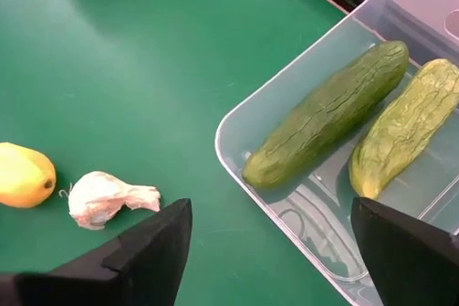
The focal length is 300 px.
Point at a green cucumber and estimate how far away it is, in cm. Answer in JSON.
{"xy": [330, 113], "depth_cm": 21.2}
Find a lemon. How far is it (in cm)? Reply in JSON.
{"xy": [8, 172], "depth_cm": 22.8}
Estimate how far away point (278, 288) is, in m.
0.217
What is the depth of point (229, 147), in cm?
19.3
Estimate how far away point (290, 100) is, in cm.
21.8
